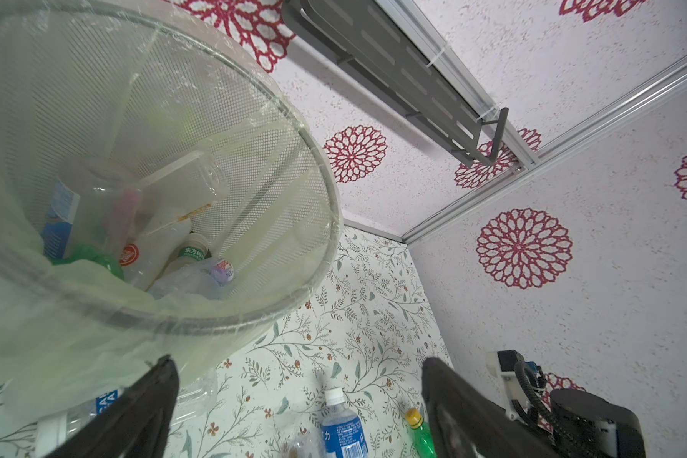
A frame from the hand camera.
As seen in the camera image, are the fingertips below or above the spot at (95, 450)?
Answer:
above
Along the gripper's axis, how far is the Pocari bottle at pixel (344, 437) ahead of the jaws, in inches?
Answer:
5.5
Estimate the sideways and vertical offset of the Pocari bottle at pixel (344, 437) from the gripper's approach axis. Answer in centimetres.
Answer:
right by 5.4 and down by 33.7
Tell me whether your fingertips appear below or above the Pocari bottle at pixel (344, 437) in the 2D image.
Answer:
above
